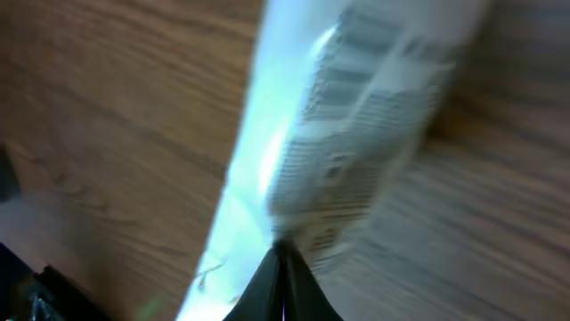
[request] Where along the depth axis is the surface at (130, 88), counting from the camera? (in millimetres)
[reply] 170
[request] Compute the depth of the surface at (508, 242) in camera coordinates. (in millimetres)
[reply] 104
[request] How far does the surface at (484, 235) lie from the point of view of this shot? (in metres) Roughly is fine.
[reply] 0.11
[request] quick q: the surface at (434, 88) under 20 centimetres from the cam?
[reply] yes
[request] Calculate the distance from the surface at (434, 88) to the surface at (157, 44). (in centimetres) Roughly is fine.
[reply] 13
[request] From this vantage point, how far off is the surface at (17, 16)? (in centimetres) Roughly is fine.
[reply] 20
